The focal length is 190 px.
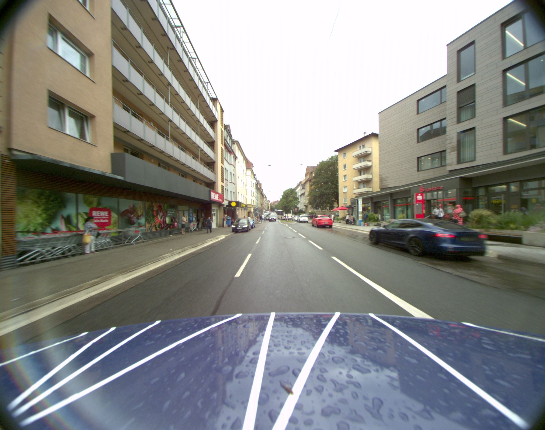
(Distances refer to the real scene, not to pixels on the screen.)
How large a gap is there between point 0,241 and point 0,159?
7.49 ft

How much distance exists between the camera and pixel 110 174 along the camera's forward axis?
8569 millimetres

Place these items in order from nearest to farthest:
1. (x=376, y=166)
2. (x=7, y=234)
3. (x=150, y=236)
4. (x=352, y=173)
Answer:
(x=7, y=234)
(x=150, y=236)
(x=376, y=166)
(x=352, y=173)

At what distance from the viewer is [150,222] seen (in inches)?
521

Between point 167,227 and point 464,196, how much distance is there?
2385cm

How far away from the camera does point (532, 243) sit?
8.50 m

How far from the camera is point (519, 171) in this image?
39.9ft

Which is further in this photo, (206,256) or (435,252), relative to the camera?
(206,256)

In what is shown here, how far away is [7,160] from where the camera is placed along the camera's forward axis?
5412mm

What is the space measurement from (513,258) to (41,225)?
1750 centimetres

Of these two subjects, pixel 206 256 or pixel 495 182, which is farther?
pixel 495 182

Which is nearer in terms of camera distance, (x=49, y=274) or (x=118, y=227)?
(x=49, y=274)

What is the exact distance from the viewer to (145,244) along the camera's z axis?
11376 mm

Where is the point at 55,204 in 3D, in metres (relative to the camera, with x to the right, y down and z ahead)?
(-8.62, -0.51, 7.55)

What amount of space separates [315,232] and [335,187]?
38.6m

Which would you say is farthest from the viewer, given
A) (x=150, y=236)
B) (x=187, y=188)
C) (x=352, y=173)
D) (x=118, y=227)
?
(x=352, y=173)

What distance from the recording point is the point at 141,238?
40.7 ft

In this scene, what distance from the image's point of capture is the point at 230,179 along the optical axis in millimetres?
33202

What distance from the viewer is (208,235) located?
1726 cm

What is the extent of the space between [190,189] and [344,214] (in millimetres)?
39612

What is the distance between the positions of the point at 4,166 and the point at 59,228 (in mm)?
3157

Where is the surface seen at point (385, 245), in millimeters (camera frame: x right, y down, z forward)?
(5361, 1384, 9190)

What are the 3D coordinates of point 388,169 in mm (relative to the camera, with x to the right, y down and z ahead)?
(16294, -6741, 27070)
